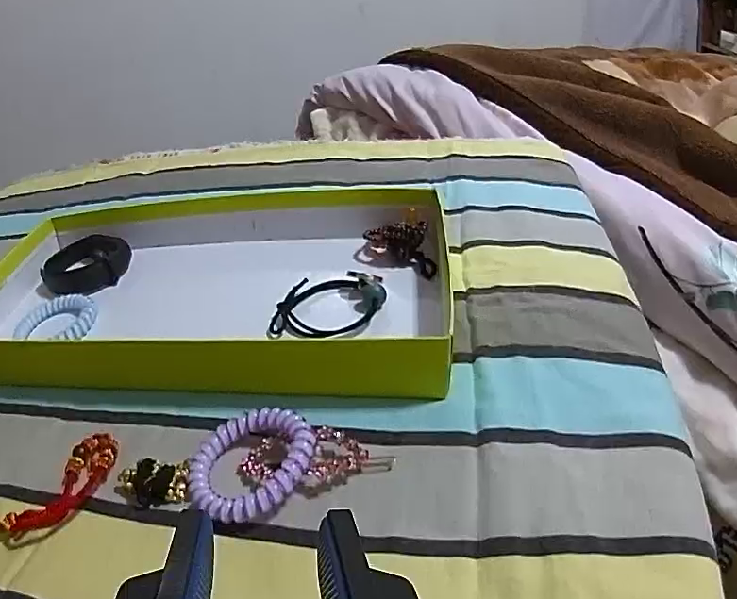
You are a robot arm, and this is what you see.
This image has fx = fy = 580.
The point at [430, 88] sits 70 cm from the camera.
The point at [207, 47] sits 130 cm from the camera.
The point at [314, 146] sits 53 cm from the camera.
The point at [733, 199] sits 55 cm from the camera.
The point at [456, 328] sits 29 cm from the camera.
